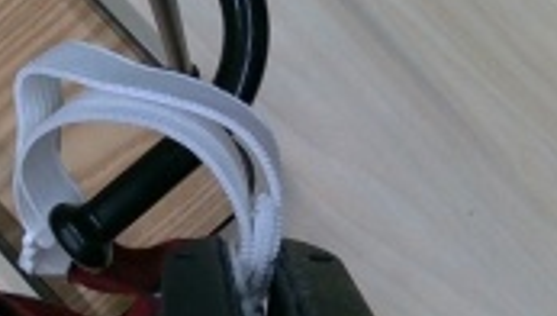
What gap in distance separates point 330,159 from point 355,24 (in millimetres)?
62

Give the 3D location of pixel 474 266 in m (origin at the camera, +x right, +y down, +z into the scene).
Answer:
(0.084, 0.048, 0.317)

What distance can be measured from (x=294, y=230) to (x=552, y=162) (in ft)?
0.385

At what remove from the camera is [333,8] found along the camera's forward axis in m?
0.328

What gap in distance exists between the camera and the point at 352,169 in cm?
31.7

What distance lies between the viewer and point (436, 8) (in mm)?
335

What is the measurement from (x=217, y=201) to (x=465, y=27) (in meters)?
0.137

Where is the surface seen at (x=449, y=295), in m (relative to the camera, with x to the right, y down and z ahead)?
(0.073, 0.060, 0.313)

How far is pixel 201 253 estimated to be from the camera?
11.1 cm

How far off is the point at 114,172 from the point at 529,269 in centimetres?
18.5

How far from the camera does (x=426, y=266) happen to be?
314 millimetres

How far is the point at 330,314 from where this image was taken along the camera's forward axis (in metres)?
0.085

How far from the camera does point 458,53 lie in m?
0.333

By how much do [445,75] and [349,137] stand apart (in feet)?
0.168

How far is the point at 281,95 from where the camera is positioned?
0.319 metres

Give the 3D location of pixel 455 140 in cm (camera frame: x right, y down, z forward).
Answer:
(7.6, -0.7, 32.5)

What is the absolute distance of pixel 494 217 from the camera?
0.321m
